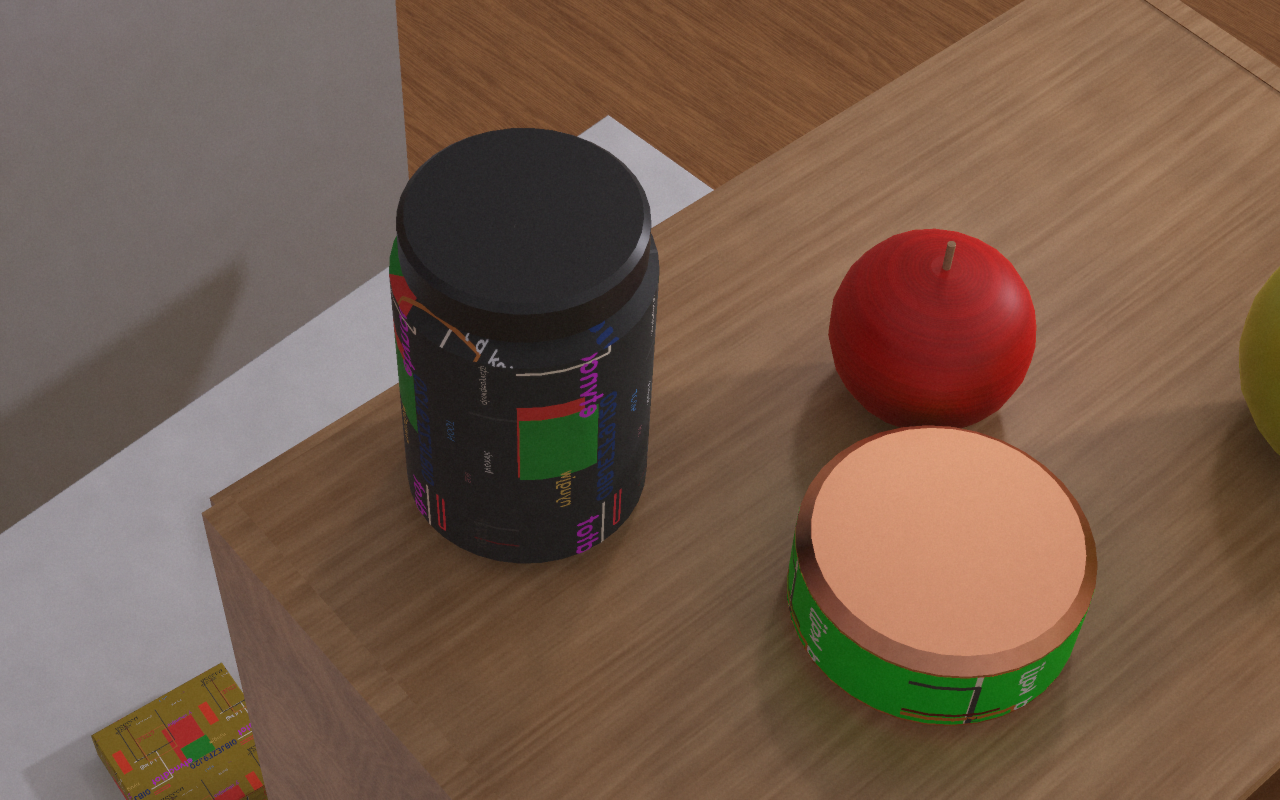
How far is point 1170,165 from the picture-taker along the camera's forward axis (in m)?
0.713

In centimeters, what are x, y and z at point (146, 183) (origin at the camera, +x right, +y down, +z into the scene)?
(-36.3, -15.9, 149.8)

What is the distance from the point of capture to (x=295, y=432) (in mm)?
1259

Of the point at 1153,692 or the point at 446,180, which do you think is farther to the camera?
the point at 1153,692

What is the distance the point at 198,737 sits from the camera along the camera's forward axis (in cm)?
110.0

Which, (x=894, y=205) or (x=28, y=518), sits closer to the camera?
(x=894, y=205)

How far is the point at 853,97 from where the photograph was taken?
2.738m

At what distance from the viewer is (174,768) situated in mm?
1088

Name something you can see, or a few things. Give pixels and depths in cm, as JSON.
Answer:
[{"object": "box", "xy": [186, 745], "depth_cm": 109.7}, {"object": "can", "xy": [940, 574], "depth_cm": 56.2}]

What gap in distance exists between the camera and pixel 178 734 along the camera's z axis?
110.1 centimetres

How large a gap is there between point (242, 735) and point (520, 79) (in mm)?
1746

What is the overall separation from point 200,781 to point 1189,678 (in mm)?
647

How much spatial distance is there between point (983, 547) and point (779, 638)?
65mm

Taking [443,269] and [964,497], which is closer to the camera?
[443,269]

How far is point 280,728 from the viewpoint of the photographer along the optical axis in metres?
0.674

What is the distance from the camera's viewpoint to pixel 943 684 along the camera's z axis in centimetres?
55.0

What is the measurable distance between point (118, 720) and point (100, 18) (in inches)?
20.06

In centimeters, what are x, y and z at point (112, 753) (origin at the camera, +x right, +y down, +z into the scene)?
(-28.3, 19.0, 109.2)
